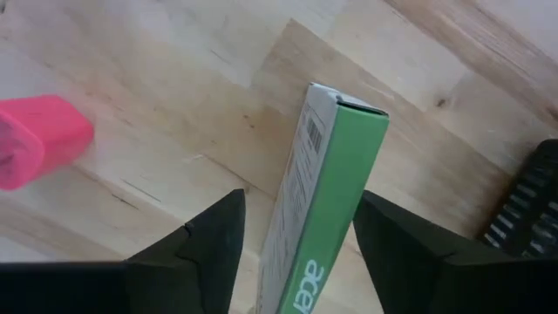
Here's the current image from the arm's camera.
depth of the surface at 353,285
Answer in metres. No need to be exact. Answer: 0.20 metres
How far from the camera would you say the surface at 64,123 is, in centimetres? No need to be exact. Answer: 14 centimetres
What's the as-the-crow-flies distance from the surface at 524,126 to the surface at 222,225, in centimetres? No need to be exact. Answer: 18 centimetres
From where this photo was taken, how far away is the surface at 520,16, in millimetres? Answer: 143 millimetres
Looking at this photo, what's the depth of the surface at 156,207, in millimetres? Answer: 175 millimetres
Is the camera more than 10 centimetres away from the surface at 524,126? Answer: yes
